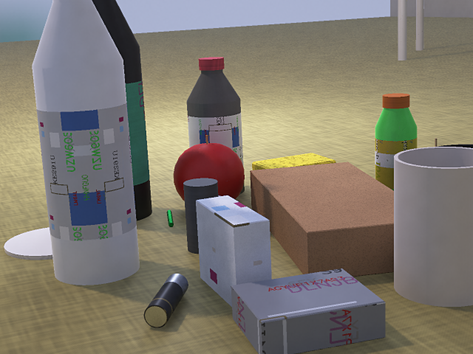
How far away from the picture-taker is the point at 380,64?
7.831ft

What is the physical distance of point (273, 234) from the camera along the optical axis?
76.4cm

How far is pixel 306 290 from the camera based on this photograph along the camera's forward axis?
55.3 centimetres

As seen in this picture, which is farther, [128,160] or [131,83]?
[131,83]

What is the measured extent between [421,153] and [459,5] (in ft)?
16.388

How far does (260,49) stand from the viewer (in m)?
3.270

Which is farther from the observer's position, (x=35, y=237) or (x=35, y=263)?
(x=35, y=237)

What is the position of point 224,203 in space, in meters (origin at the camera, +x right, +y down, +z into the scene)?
(-0.010, 0.022, 0.629)

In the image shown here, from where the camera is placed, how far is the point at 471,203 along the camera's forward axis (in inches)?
22.10

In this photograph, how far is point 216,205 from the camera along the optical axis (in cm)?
62.6

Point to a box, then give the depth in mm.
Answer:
(231,245), 579 mm

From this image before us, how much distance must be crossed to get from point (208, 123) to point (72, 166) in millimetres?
288

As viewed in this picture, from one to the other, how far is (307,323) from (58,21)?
31.5 cm

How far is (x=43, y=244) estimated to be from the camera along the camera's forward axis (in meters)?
0.762

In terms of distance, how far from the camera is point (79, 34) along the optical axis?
2.040ft

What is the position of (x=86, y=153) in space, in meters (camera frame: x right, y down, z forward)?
(-0.123, -0.019, 0.633)

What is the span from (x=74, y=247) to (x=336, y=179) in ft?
0.947

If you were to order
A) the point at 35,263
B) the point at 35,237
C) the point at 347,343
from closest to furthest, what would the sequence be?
1. the point at 347,343
2. the point at 35,263
3. the point at 35,237
